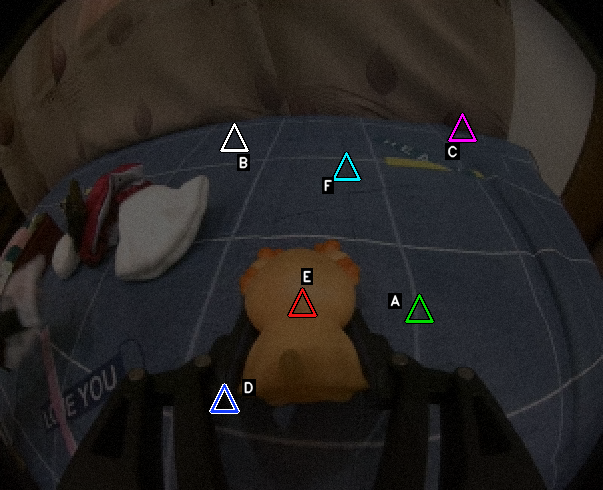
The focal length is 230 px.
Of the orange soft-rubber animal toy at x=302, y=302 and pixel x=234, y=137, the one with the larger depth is pixel x=234, y=137.
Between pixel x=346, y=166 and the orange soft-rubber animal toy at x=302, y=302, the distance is 17.4cm.
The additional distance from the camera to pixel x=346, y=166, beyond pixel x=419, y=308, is 9.8cm.
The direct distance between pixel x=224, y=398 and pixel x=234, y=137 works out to 32.5cm.
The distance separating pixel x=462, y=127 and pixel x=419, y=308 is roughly 38.1cm.
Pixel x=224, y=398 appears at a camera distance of 6.2cm.
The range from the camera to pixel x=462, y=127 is 29.1cm.
